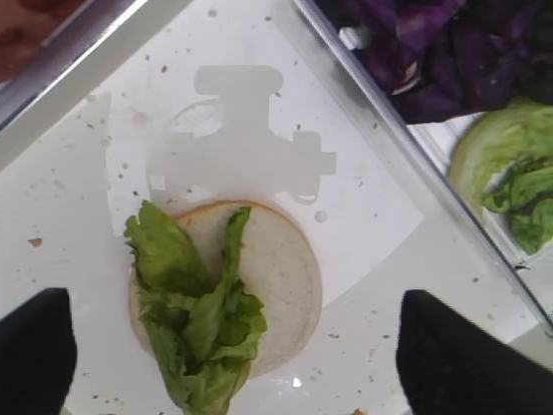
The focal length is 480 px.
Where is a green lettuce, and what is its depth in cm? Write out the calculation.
Pixel: (206, 327)
Opposite edges: (145, 327), (261, 311)
Apparent size = √((261 − 145)² + (327 − 311)²) = 117 px
Physical size ≈ 5.4 cm
Distance from the camera = focal length × physical size ÷ apparent size = 480 × 5.4 ÷ 117 = 22.2 cm
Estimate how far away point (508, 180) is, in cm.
23.2
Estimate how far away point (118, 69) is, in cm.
22.8
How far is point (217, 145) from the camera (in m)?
0.234
